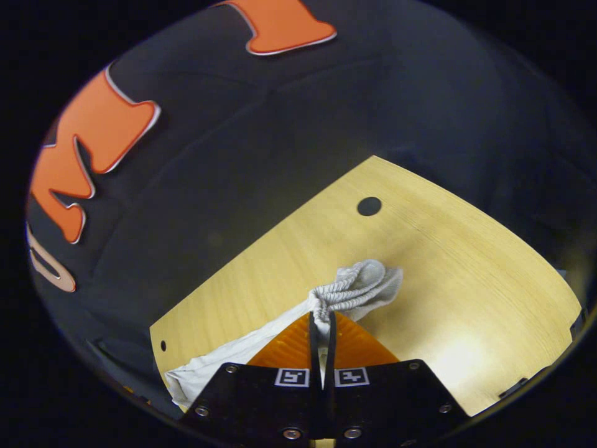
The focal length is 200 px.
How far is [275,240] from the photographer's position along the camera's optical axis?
0.500 m

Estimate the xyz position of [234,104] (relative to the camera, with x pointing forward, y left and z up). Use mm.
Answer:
(258, 111, 221)

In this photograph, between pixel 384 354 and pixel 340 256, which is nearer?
pixel 384 354

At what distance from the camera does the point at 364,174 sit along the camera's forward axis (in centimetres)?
51.4

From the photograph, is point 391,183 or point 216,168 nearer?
point 216,168

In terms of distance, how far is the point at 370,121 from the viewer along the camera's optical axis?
16.41 inches

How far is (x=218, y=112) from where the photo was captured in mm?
256

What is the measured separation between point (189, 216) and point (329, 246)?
11.94 inches

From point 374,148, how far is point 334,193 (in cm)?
20.0

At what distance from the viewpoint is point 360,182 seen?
500mm

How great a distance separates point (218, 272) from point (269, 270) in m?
0.193

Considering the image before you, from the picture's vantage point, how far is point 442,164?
0.476 metres

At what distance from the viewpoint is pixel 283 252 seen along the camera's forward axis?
457 millimetres

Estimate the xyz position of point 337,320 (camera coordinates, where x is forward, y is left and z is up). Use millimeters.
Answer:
(115, -24, -72)

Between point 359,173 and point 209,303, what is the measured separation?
586 millimetres

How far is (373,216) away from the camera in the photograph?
15.83 inches

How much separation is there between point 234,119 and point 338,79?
0.226 m

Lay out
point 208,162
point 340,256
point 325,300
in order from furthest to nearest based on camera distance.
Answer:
point 340,256 > point 208,162 > point 325,300

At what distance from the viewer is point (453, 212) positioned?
1.003 ft

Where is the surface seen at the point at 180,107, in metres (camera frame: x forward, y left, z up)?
(0.216, 0.189, 0.202)

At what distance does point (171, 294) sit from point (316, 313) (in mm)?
586

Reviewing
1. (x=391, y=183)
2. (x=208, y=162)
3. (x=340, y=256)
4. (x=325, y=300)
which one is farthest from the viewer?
(x=391, y=183)

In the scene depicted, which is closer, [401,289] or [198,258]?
[401,289]
